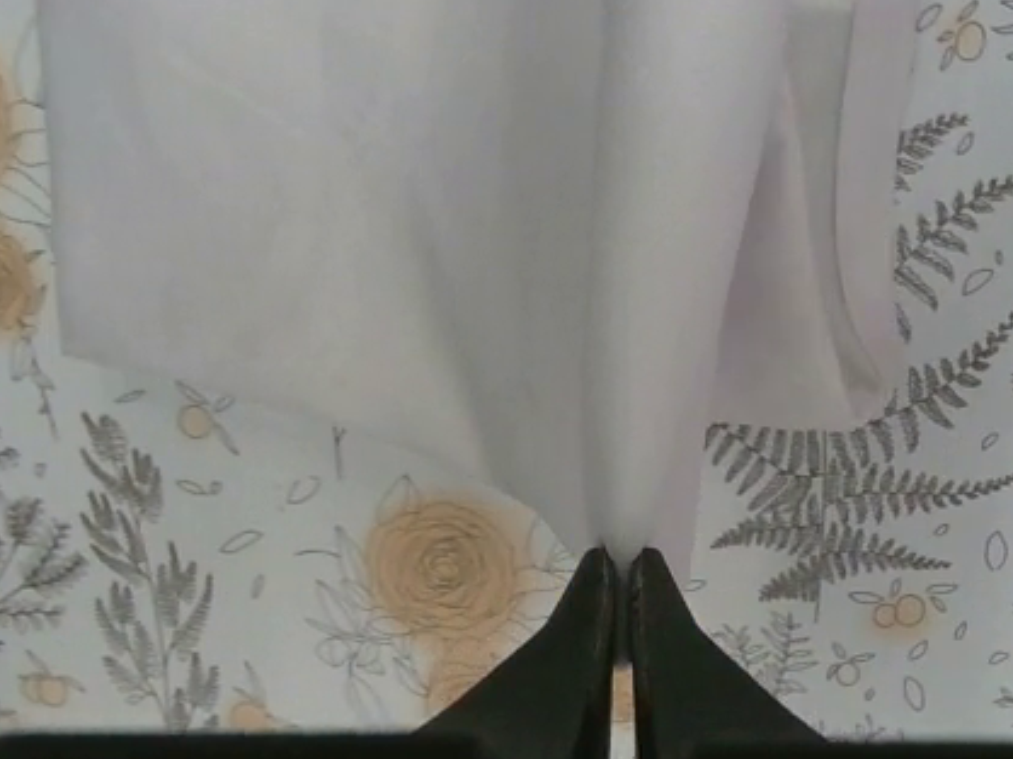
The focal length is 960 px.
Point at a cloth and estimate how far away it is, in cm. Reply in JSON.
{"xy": [451, 151], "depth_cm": 19.1}
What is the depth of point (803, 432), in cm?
24.0
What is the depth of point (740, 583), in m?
0.252
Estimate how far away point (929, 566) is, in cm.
24.6
